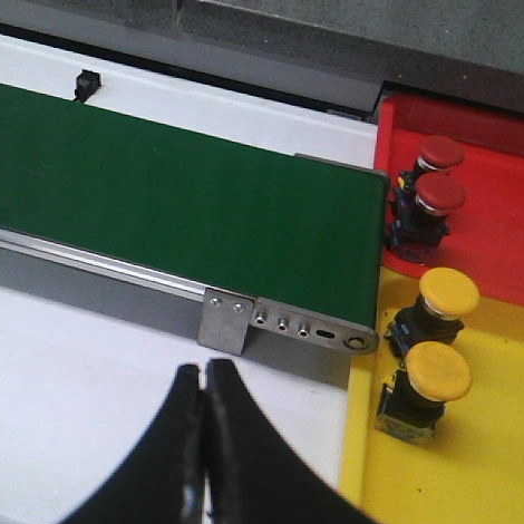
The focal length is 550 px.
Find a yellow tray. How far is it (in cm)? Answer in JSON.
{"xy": [486, 476], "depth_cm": 35.8}
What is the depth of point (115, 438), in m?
0.357
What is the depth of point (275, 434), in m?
0.084
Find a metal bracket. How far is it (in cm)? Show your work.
Pixel: (225, 311)
Opposite edges: (202, 316), (247, 327)
Size in pixels = √((247 - 202)² + (327 - 316)²) = 46 px
True size ≈ 3.2 cm
Depth = focal length · true size / size in pixels = 550 · 3.2 / 46 = 38.3 cm
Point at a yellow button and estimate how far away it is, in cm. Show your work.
Pixel: (439, 372)
Opposite edges: (407, 371), (469, 371)
Size in pixels = 469 - 407 = 62 px
True size ≈ 3.6 cm
Depth = focal length · true size / size in pixels = 550 · 3.6 / 62 = 31.9 cm
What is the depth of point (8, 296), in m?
0.421
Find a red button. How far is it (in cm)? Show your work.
Pixel: (444, 153)
Opposite edges: (420, 142), (460, 162)
Size in pixels = √((460 - 420)² + (162 - 142)²) = 45 px
True size ≈ 3.5 cm
Depth = focal length · true size / size in pixels = 550 · 3.5 / 45 = 42.8 cm
